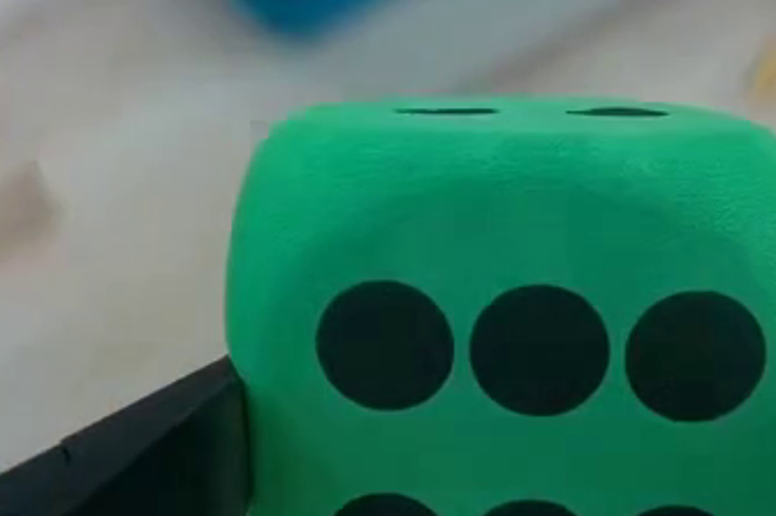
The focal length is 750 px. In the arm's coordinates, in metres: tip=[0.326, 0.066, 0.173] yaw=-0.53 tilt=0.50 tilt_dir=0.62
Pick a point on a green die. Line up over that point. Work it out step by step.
Green die: pixel (529, 271)
Spot straight below the gripper: (529, 377)
Offset right in the picture ≈ -0.007 m
Offset up in the picture ≈ 0.013 m
Picture right, in the arm's axes = (cos(yaw), sin(yaw)) = (cos(-0.53), sin(-0.53)) = (0.863, -0.506)
Picture up, in the arm's axes = (-sin(yaw), cos(yaw)) = (0.506, 0.863)
Move = offset right × picture right + offset up × picture up = -0.007 × (0.863, -0.506) + 0.013 × (0.506, 0.863) = (0.001, 0.015) m
Target = tip + move = (0.326, 0.066) + (0.001, 0.015) = (0.327, 0.081) m
Length of the move = √(0.001² + 0.015²) = 0.015 m
Lined up before moving (within 0.02 m)? 0.015 < 0.02, so yes
